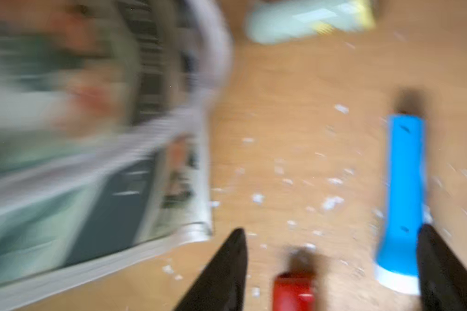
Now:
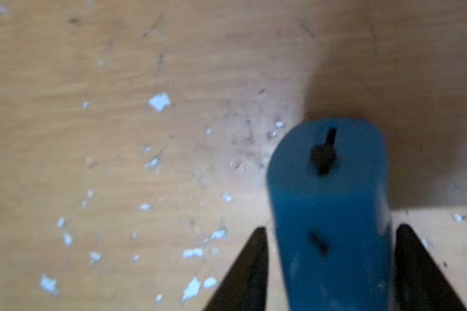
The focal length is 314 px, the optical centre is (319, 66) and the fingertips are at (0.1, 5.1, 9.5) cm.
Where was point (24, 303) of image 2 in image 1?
[239, 210]
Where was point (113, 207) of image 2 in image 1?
[305, 153]
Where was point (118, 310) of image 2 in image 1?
[286, 217]
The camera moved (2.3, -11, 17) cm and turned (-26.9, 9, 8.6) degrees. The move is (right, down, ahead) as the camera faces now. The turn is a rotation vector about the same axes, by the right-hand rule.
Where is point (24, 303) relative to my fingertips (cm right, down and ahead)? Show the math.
Same point in image 1: (239, 210)
Lens distortion: small
Without the rotation = (239, 210) rotated by (26.9, -9, -8.6) degrees = (205, 70)
Parallax in y = 70 - 303 = -233 px
Pixels from centre = 70 - 66 = 4 px
Depth = (focal length * move down - pixels from centre * move ahead) / parallax = (314 * (-11) - 4 * 17) / (-233) = (-3454 - 68) / (-233) = -3522 / (-233) = 15.1 cm
Right of the camera: about -14.2 cm
Down from the camera: about 10.7 cm
From the fingertips = (right, down, depth) - fingertips = (-14.2, 10.7, 15.1) - (0.1, 5.1, 9.5) = (-14.3, 5.6, 5.6) cm
If I closed now, would that point be between the fingertips? no
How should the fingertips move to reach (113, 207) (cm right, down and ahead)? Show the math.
Same point in image 1: (305, 153)
Lens distortion: small
Without the rotation = (305, 153) rotated by (26.9, -9, -8.6) degrees = (257, 8)
Parallax in y = 8 - 207 = -199 px
Pixels from centre = 8 - 66 = -58 px
Depth = (focal length * move down - pixels from centre * move ahead) / parallax = (314 * (-11) - (-58) * 17) / (-199) = (-3454 - (-986)) / (-199) = -2468 / (-199) = 12.4 cm
Right of the camera: about -8.1 cm
Down from the camera: about 5.2 cm
From the fingertips = (right, down, depth) - fingertips = (-8.1, 5.2, 12.4) - (0.1, 5.1, 9.5) = (-8.2, 0.1, 2.9) cm
If I closed now, would that point be between the fingertips? no
